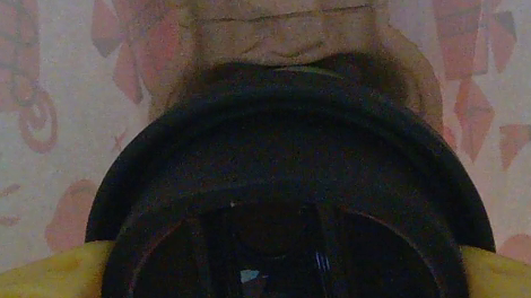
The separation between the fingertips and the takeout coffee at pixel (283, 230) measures 0.011 m.
